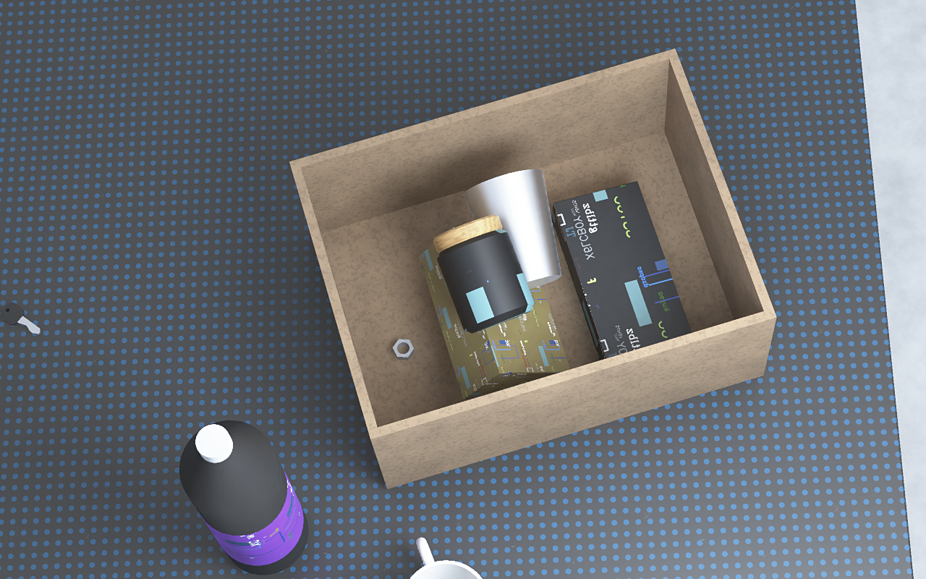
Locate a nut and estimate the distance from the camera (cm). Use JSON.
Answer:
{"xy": [401, 344], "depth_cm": 217.9}

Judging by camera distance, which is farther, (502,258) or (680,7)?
(680,7)

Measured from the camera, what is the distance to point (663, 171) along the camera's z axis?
2239mm

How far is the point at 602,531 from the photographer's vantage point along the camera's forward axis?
2104 mm

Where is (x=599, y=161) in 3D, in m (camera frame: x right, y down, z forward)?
(0.145, -0.136, 2.247)

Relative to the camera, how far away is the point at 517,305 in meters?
2.011

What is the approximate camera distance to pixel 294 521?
203.3cm

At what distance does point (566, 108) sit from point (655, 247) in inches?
6.75

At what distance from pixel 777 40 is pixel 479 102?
0.330m

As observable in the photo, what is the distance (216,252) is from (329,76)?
9.26 inches

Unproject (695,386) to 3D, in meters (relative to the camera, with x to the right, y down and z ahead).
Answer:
(0.234, 0.098, 2.121)

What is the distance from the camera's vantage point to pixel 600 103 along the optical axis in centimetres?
214.8

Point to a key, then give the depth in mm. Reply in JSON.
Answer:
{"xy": [18, 318], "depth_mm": 2221}

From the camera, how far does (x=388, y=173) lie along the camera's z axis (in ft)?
7.061

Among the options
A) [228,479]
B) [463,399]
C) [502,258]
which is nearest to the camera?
[228,479]

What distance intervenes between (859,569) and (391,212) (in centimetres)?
61.0

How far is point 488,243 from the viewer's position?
2.012 m

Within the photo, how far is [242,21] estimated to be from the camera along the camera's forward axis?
2.338 meters

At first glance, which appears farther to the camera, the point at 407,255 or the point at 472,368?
the point at 407,255
